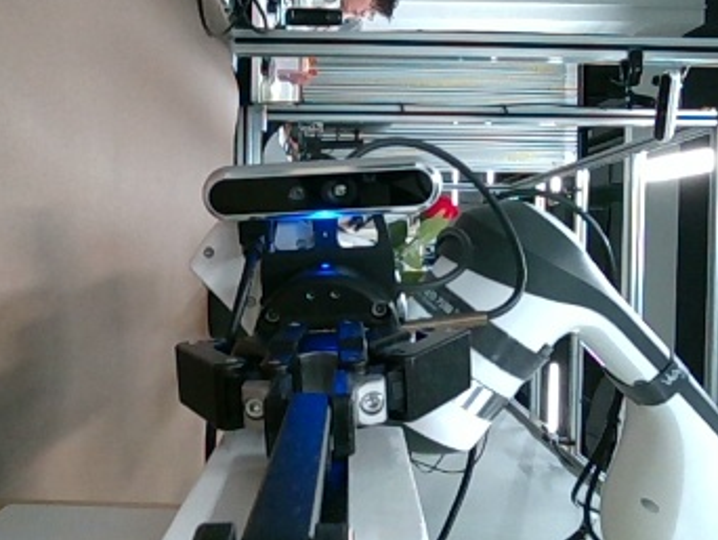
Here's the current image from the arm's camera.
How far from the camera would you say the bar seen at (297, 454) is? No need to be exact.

18 cm

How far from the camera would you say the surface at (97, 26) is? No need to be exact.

61 cm

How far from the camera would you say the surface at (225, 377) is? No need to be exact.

27 cm

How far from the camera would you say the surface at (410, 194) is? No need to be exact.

34 cm

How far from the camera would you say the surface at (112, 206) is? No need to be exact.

67 cm

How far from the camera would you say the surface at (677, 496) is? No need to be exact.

55 cm

